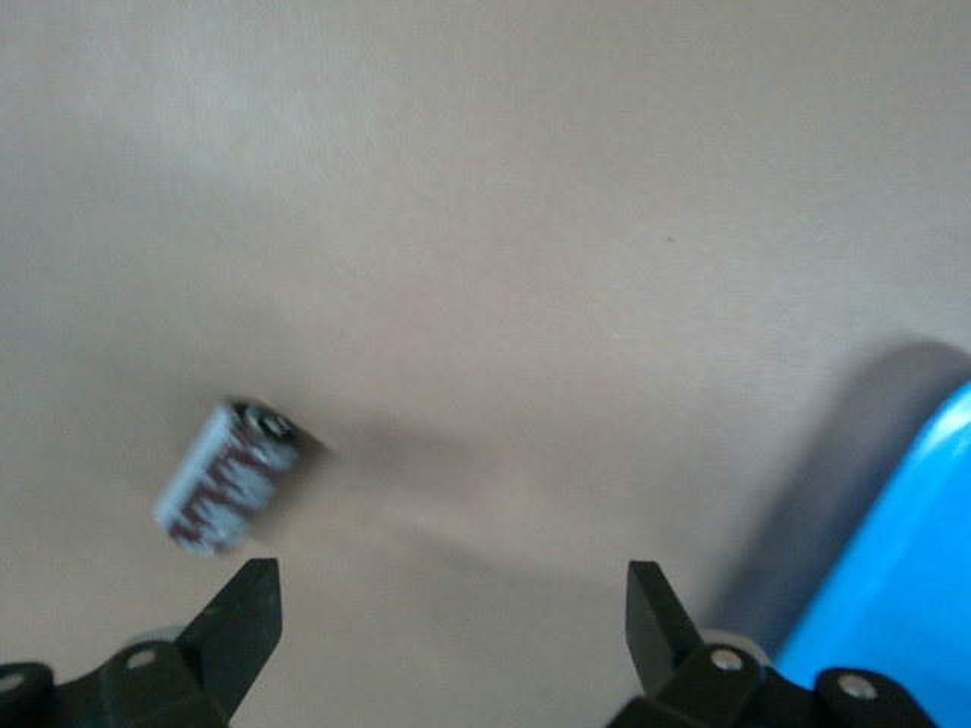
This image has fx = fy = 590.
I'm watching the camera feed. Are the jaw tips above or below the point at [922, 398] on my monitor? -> below
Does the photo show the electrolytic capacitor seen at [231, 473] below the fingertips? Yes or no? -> no
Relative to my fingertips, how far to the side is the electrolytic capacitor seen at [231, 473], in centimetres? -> left 7.4 centimetres
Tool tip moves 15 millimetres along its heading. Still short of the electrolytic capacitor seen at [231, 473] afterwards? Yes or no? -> yes
